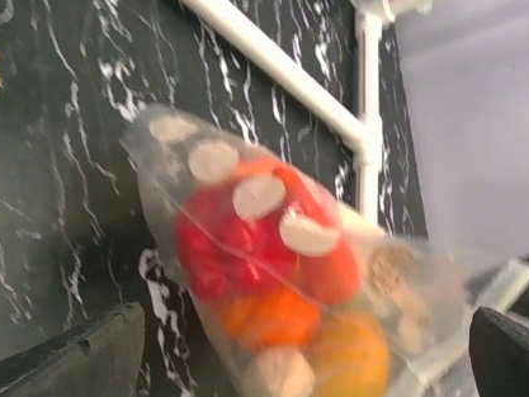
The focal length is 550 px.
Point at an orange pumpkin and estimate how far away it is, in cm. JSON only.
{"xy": [268, 320], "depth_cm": 29.1}
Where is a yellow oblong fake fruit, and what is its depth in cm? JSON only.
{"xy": [350, 350], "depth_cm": 26.8}
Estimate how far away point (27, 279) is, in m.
0.307
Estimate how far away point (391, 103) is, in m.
0.780
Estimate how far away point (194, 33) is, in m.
0.450
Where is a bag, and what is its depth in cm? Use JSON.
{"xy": [335, 303], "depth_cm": 27.3}
